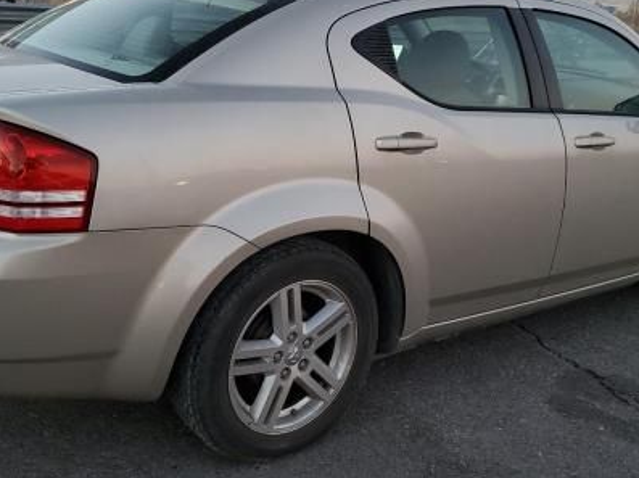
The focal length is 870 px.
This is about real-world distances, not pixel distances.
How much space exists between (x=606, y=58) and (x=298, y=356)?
2065mm

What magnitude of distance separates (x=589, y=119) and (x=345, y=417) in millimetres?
1603

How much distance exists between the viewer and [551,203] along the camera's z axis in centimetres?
346

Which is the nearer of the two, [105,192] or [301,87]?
[105,192]

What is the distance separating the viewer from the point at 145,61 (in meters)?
2.78

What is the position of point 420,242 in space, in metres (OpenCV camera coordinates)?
(0.35, 0.01, 3.04)

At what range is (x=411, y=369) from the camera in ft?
11.9

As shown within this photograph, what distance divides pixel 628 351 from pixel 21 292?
9.19 ft

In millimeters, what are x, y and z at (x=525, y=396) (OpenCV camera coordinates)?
(809, 618, 3471)

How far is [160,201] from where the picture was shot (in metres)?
2.39

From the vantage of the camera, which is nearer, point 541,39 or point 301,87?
point 301,87

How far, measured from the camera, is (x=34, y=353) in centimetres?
236

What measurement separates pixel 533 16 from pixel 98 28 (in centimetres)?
172

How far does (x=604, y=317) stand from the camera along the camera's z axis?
14.4 ft

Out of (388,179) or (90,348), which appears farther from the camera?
(388,179)

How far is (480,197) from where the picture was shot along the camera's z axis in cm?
319

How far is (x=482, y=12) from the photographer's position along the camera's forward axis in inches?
133

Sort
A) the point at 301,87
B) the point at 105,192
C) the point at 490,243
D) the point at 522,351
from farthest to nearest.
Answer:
the point at 522,351, the point at 490,243, the point at 301,87, the point at 105,192

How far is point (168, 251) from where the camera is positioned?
2.44m

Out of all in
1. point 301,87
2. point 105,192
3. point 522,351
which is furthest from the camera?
point 522,351

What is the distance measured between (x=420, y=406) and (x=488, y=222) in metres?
0.73

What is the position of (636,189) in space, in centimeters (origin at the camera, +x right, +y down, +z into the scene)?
(138, -22, 383)

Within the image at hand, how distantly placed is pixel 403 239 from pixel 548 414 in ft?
3.14
